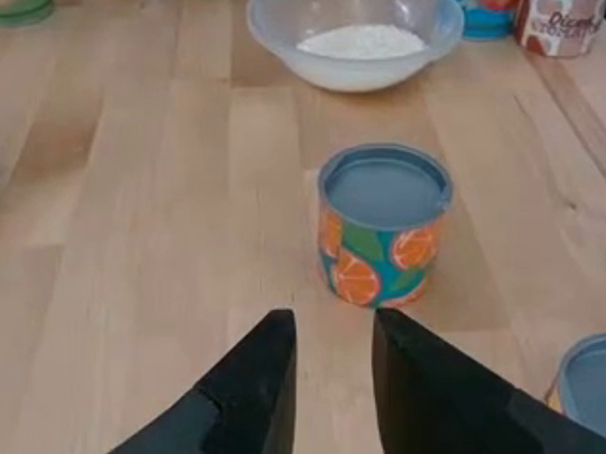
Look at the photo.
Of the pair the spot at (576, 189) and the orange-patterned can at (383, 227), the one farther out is the spot at (576, 189).
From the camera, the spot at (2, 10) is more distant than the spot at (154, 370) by 9 inches.
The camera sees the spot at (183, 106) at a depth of 18 inches.
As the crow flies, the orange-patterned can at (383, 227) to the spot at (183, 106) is 9 inches.
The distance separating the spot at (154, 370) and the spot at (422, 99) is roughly 11 inches.
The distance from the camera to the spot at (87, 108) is 18 inches.
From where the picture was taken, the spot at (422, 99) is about 18 inches away.
